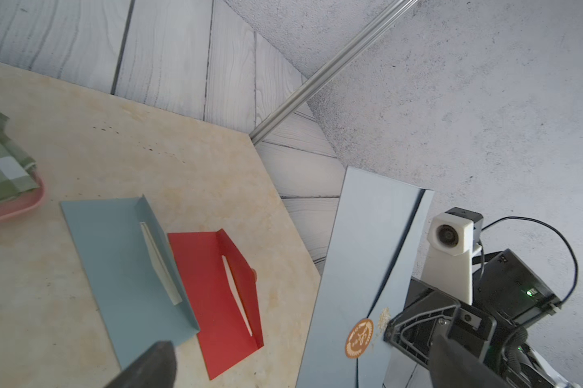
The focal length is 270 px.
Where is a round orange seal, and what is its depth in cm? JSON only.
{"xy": [358, 338], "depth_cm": 19.3}
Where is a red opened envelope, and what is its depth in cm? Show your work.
Position in the image: (214, 295)
Edges: (191, 306), (256, 287)
Apparent span = sqrt((256 - 191)^2 + (306 - 287)^2) = 68 px
Actual span ≈ 11.1 cm
Distance from the camera = focal length * actual span / apparent span = 270 * 11.1 / 68 = 44.1 cm
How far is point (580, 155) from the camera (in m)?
0.570
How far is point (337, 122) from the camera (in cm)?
81.7
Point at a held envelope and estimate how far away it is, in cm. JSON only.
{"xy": [362, 264], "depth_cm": 17.7}
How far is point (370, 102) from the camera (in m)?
0.772
